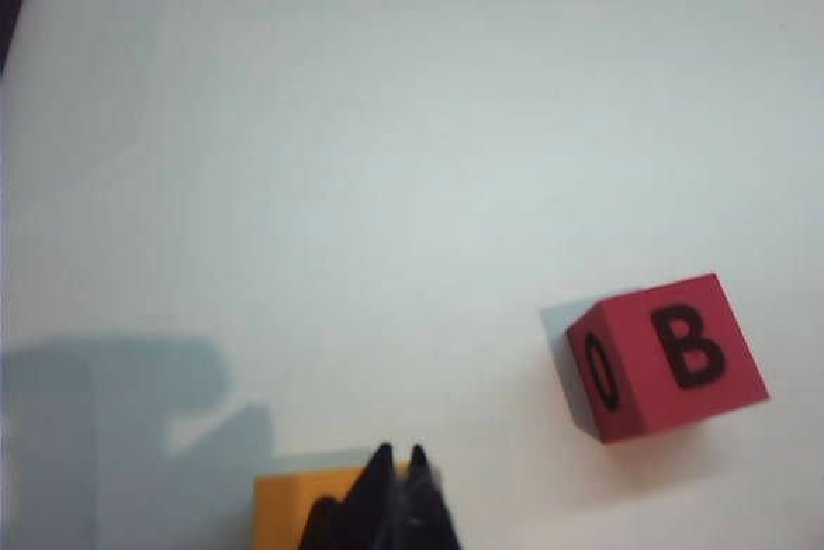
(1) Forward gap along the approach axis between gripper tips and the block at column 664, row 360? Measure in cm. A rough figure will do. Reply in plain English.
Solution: Still 12 centimeters.
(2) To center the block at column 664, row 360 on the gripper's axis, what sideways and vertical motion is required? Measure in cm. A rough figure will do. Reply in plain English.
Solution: The gripper should go 8 centimeters right and 8 centimeters down.
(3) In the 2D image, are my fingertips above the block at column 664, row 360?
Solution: No.
